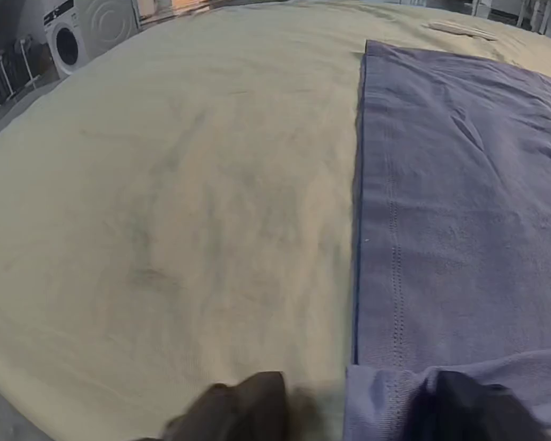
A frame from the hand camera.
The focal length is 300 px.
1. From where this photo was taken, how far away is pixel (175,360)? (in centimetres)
12.5 centimetres from the camera.
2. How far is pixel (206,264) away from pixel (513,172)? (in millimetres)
That's roughly 209 millimetres.
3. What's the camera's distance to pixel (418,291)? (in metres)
Pixel (418,291) sits about 0.122 metres away.
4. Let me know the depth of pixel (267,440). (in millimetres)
Its depth is about 85 millimetres.
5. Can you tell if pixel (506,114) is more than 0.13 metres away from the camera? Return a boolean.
true
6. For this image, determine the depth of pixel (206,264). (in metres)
It's 0.157 metres away.
